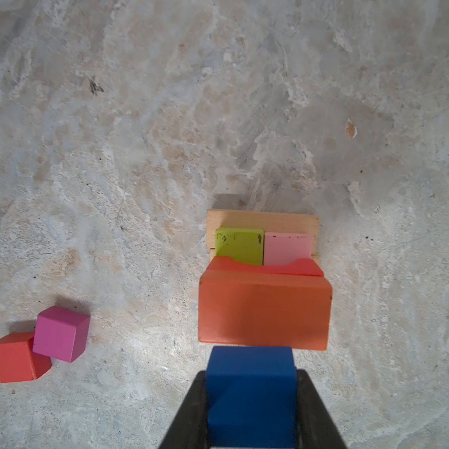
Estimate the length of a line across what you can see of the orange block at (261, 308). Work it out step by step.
True span: about 6.0 cm
Edges: (198, 303), (329, 315)
Span in pixels = sqrt((329 - 198)^2 + (315 - 303)^2) = 132 px
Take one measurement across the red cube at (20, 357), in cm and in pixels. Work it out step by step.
True span: about 3.5 cm
Edges: (14, 333), (27, 380)
Span in pixels = sqrt((27 - 14)^2 + (380 - 333)^2) = 49 px
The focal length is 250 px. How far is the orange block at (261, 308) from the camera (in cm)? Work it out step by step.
Distance from the camera = focal length * true span / span in pixels = 250 * 6.0 / 132 = 11.4 cm
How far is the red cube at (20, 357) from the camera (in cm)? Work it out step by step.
Distance from the camera = focal length * true span / span in pixels = 250 * 3.5 / 49 = 17.9 cm
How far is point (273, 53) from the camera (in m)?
0.165
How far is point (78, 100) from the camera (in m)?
0.173
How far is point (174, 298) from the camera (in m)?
0.194
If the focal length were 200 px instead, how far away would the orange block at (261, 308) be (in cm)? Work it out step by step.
Distance from the camera = focal length * true span / span in pixels = 200 * 6.0 / 132 = 9.1 cm
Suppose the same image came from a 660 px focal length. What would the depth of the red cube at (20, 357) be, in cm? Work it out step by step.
Distance from the camera = focal length * true span / span in pixels = 660 * 3.5 / 49 = 47.1 cm
